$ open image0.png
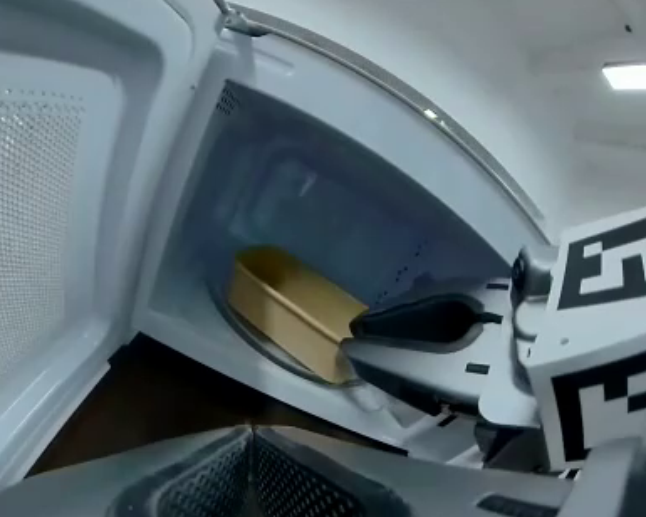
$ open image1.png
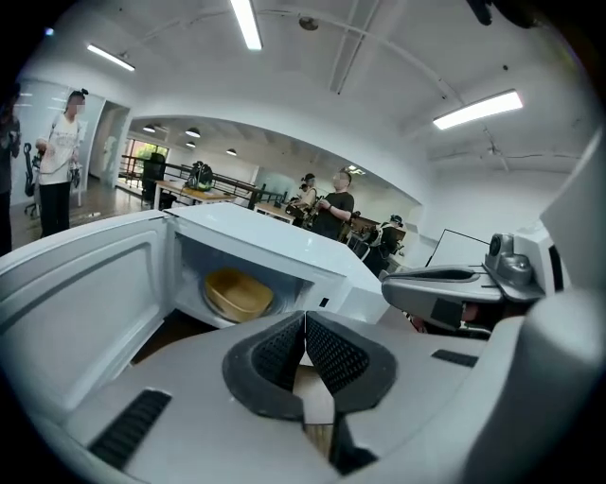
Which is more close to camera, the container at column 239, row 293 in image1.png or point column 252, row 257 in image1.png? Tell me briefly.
Pretty sure it's point column 252, row 257 in image1.png.

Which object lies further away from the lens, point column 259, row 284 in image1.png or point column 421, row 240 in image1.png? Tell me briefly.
Point column 421, row 240 in image1.png is further.

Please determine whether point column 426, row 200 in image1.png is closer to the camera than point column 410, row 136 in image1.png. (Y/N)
N

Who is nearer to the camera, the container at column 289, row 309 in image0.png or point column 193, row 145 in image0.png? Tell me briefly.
Point column 193, row 145 in image0.png is closer.

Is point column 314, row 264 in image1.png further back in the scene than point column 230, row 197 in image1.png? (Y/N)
N

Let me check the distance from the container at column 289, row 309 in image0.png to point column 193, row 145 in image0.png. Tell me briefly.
Just about 13.7 centimeters.

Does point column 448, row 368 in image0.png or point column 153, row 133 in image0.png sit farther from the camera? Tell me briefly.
Point column 448, row 368 in image0.png is further.

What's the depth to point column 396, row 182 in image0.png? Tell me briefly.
It's 16.6 centimeters away.

